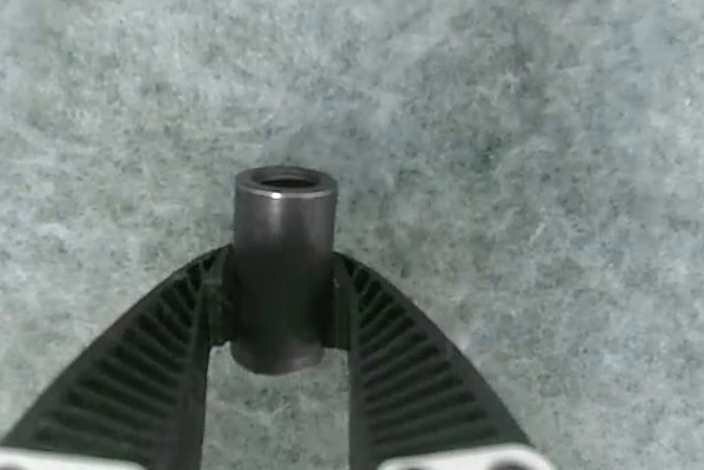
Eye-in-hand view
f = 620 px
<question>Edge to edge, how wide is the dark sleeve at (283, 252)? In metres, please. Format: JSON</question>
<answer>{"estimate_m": 0.018}</answer>
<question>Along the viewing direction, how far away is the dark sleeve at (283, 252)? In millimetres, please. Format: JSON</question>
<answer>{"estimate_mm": 112}</answer>
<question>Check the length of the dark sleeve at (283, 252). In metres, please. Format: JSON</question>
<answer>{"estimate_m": 0.041}</answer>
